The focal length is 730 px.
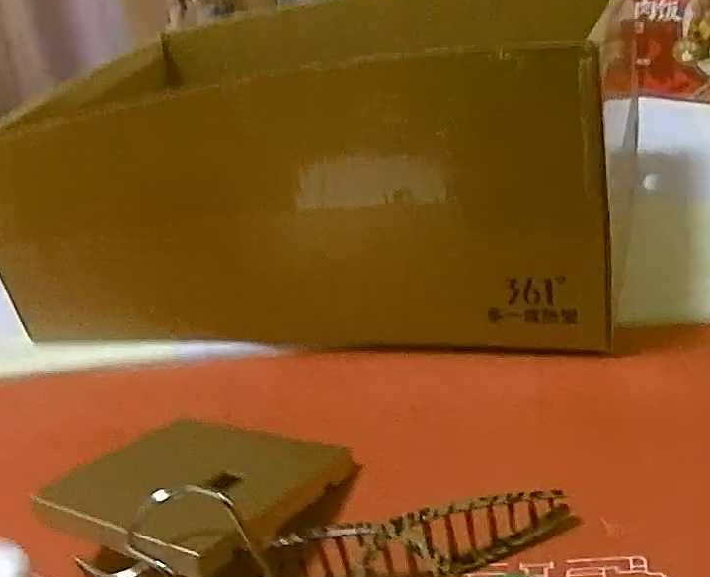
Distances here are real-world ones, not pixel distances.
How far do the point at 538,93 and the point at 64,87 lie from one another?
323mm

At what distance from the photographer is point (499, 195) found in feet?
0.881

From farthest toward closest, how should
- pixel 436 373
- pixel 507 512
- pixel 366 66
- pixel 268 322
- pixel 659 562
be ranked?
pixel 268 322 → pixel 436 373 → pixel 366 66 → pixel 507 512 → pixel 659 562

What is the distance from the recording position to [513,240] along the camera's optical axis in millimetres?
277

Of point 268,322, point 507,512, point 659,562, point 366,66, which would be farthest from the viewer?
point 268,322

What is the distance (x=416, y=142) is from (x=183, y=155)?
0.103 meters

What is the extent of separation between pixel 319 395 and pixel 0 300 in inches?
12.25

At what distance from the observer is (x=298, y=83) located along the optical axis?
0.271 meters

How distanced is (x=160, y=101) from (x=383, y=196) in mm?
103

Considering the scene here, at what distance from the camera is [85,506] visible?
22.7 cm

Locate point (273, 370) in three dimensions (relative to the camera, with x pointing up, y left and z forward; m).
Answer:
(-0.037, 0.038, 0.337)

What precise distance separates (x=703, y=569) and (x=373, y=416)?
5.62 inches

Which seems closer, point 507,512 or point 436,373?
point 507,512

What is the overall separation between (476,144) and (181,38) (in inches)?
13.22

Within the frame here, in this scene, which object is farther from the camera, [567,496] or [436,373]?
[436,373]

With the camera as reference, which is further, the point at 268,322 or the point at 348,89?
the point at 268,322

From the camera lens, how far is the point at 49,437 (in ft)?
1.101

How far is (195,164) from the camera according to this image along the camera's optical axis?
0.308 m

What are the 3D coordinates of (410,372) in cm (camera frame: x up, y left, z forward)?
(-3.6, -2.3, 31.1)

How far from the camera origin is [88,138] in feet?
1.049

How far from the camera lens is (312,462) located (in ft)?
0.833

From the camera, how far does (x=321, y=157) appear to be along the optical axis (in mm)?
286

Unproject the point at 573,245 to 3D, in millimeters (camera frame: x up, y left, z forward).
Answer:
(17, -80, 268)
